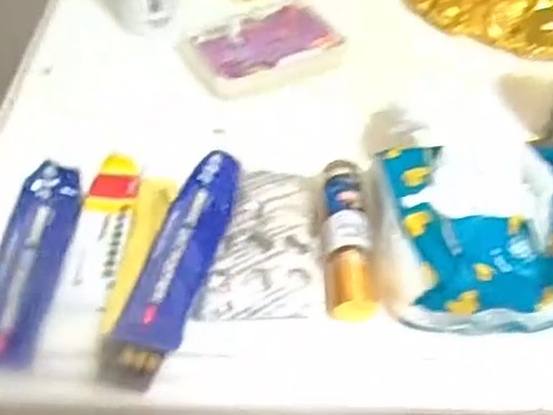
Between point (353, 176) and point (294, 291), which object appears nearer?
point (294, 291)

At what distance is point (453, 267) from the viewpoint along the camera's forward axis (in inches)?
11.43

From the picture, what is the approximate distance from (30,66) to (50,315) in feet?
0.59

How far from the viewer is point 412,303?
0.30 m

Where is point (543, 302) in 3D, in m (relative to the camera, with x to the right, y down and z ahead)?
(0.115, 0.041, 0.296)

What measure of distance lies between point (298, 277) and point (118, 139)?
5.01 inches

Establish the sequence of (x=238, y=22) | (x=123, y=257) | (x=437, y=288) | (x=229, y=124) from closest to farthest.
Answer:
1. (x=437, y=288)
2. (x=123, y=257)
3. (x=229, y=124)
4. (x=238, y=22)

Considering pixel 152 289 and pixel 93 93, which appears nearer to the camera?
pixel 152 289

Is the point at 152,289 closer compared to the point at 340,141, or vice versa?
the point at 152,289

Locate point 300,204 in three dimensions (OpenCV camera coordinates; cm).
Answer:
(1.2, -0.1, 35.6)

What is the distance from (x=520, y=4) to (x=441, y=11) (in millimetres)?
51

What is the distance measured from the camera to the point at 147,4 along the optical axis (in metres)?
0.43

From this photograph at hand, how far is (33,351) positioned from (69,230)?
0.200ft

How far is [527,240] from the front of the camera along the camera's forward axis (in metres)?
0.32

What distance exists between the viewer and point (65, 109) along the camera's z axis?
0.40 metres

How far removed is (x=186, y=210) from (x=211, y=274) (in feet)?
0.10

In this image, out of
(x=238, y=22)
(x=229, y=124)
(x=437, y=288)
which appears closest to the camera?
(x=437, y=288)

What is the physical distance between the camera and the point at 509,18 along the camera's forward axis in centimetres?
45.0

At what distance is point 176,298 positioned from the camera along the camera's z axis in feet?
0.98

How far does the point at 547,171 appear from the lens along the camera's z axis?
318 millimetres

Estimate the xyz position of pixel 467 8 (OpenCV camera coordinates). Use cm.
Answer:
(12.4, -12.9, 45.3)

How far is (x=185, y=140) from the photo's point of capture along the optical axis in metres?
0.38
